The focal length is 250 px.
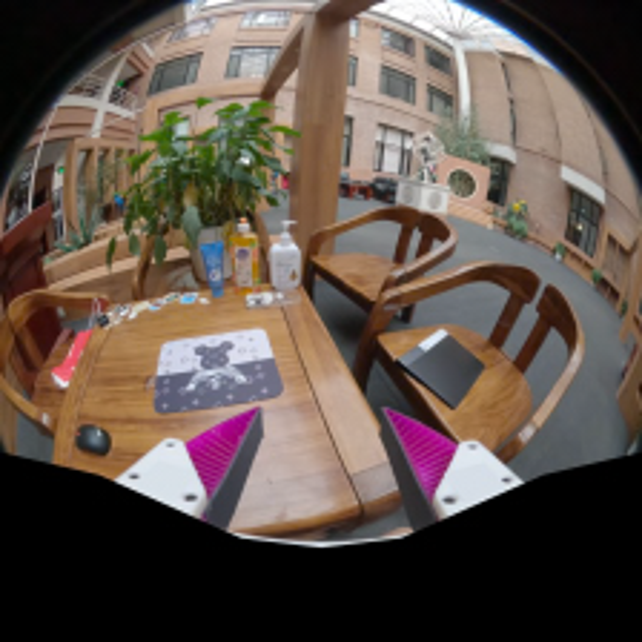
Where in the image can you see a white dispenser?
(285, 262)

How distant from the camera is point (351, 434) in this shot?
368mm

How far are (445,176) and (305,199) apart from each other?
7.03 metres

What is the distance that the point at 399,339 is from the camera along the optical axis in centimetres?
83.4

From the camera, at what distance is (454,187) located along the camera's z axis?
6.32m

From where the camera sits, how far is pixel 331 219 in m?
1.75

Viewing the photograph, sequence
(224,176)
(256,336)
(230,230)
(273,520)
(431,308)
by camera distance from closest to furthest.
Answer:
(273,520) < (256,336) < (224,176) < (230,230) < (431,308)

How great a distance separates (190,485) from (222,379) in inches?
15.78

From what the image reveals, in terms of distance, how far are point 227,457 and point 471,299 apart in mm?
2496

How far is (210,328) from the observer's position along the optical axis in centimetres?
56.8

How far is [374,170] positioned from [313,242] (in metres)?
6.47

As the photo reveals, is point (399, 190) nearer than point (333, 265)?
No

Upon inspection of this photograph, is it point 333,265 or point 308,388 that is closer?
point 308,388

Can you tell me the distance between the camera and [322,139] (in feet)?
4.52

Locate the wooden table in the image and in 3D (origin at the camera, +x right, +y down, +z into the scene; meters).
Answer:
[288,402], at (-0.058, 0.142, 0.415)

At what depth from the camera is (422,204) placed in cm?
486.2

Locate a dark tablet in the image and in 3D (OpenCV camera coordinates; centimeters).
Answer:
(442, 368), at (38.2, 15.1, 71.7)

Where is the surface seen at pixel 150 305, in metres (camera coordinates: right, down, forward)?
(-0.520, -0.046, 0.632)

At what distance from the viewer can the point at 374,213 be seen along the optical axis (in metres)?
1.44

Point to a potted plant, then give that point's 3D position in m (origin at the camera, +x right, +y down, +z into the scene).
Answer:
[196,167], at (-0.538, -0.656, 0.826)

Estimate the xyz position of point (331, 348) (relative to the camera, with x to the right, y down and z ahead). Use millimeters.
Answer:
(20, 60, 536)

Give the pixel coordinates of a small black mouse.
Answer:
(96, 439)
